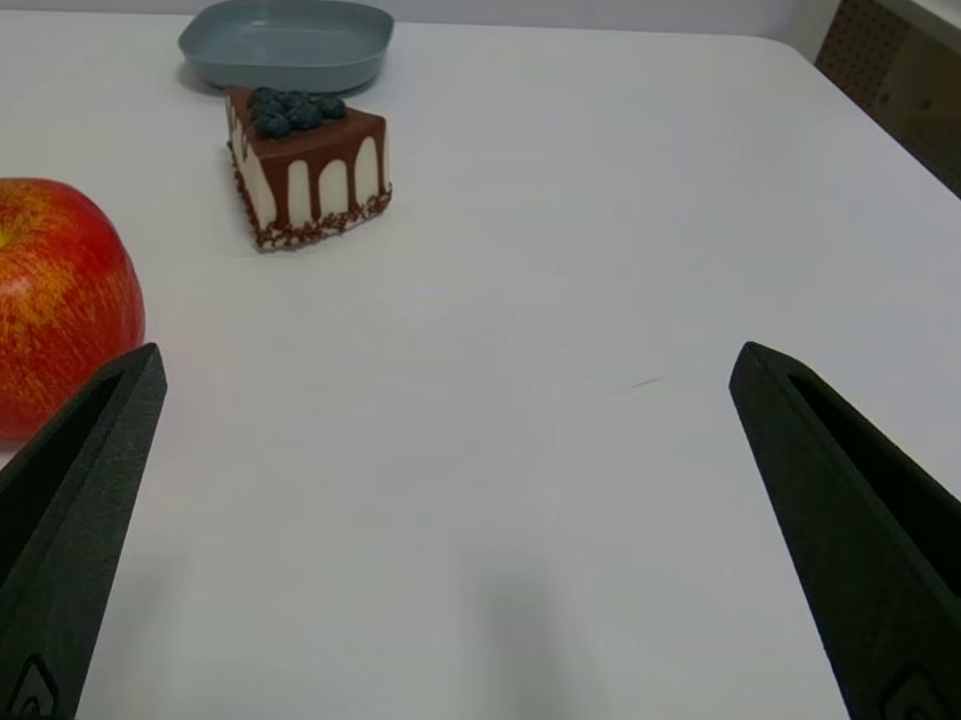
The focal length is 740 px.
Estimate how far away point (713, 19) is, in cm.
56.3
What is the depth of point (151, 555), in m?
0.215
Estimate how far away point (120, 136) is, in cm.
41.4
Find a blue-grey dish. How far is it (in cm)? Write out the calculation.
Location: (302, 45)
Edges: (180, 37), (384, 50)
Size in the image = √((384 − 180)² + (50 − 37)²) = 204 px
True size ≈ 13.4 cm
Distance = focal length × true size / size in the image = 740 × 13.4 / 204 = 48.6 cm
